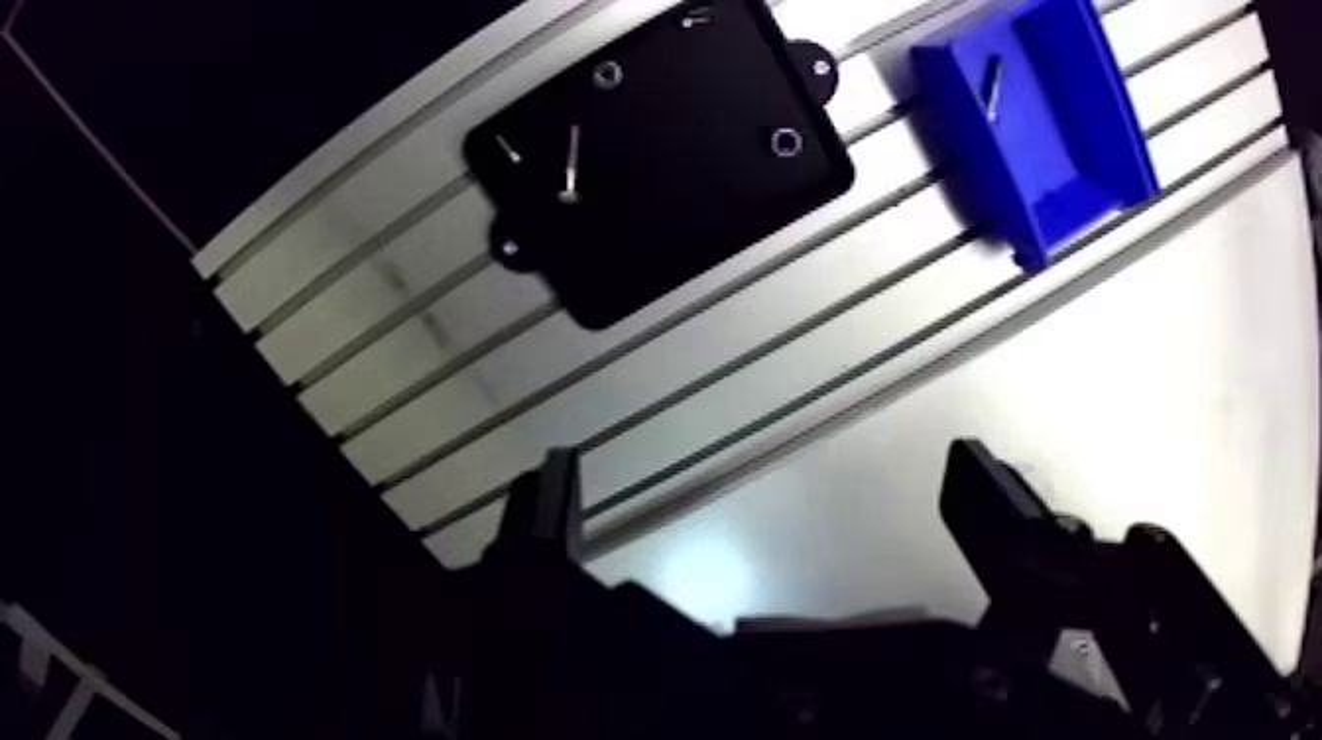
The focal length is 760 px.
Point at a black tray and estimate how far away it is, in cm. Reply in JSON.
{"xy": [679, 215], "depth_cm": 46.1}
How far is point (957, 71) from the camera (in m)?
0.364
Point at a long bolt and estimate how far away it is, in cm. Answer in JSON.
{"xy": [569, 164], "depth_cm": 43.8}
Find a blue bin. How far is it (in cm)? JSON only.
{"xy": [1073, 166], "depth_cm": 44.5}
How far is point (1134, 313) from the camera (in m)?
0.486
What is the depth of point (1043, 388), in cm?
51.2
